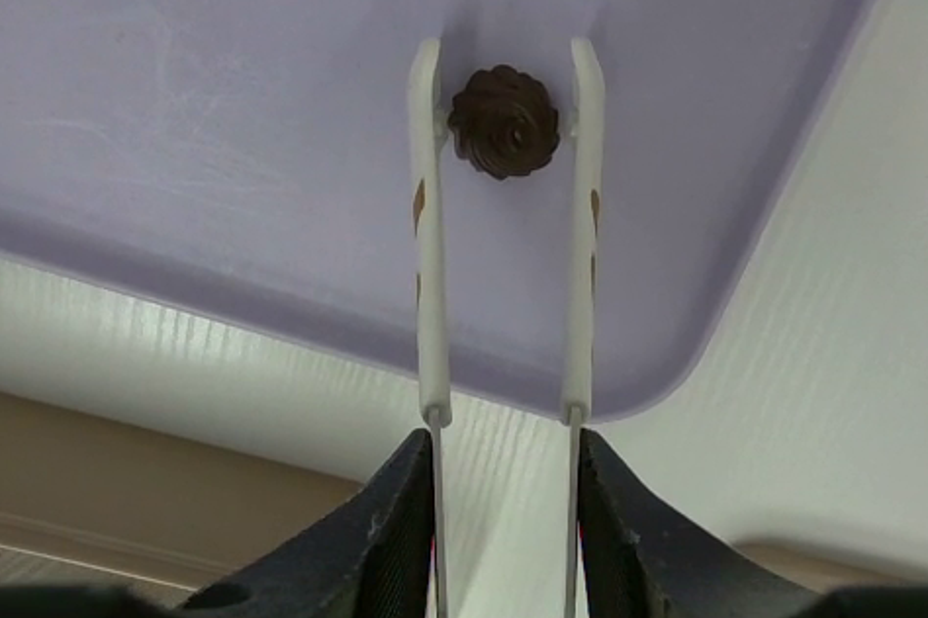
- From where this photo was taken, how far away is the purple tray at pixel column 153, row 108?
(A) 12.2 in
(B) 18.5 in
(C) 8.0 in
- (C) 8.0 in
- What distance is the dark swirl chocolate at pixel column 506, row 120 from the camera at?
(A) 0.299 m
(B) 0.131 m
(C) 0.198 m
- (C) 0.198 m
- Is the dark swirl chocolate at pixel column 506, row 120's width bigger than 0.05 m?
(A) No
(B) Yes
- (A) No
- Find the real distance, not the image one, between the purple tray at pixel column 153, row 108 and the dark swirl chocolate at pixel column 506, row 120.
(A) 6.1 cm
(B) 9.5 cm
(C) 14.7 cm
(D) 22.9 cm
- (B) 9.5 cm
